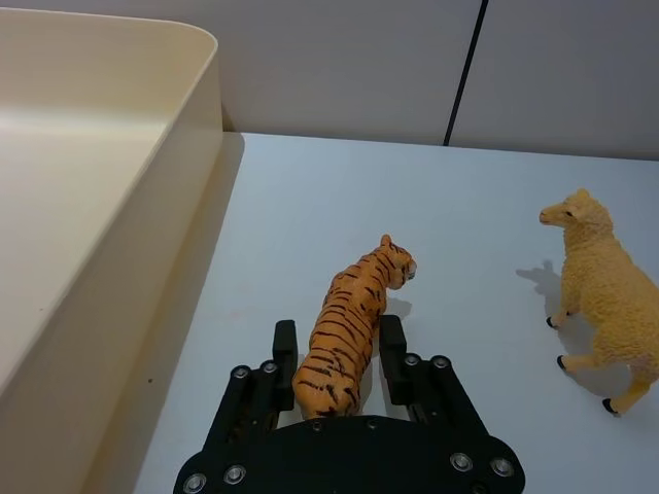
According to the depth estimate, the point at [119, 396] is 179mm from the camera.
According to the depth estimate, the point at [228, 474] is 99mm from the camera.
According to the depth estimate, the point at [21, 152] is 300mm from the camera.
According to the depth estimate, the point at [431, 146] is 333mm from the camera.
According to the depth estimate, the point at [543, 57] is 287mm from the camera.
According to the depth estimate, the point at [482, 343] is 216mm from the camera.
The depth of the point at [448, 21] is 275mm.
